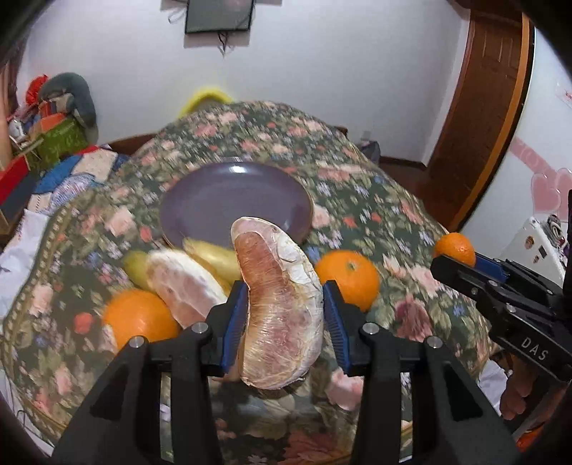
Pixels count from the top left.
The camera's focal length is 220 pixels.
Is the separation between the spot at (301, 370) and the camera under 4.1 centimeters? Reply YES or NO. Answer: NO
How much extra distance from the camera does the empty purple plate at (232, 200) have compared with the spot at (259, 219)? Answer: 16.0 centimeters
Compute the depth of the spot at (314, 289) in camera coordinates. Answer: 11.4 centimeters
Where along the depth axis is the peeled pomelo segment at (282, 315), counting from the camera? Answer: 11.3 centimeters
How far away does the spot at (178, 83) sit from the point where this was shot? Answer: 105.4 centimeters
